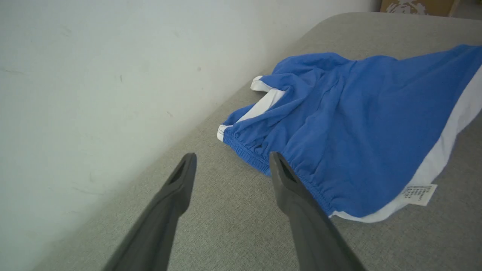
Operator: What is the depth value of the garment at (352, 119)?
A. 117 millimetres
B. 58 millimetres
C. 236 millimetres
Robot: C
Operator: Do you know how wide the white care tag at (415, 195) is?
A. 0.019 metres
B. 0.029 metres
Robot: A
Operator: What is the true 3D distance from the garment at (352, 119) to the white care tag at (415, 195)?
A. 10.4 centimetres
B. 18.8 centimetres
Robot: A
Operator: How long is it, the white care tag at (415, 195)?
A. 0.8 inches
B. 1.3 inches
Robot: B
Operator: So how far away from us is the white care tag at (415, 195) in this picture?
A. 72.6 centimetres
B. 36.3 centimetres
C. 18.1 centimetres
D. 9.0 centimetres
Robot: C
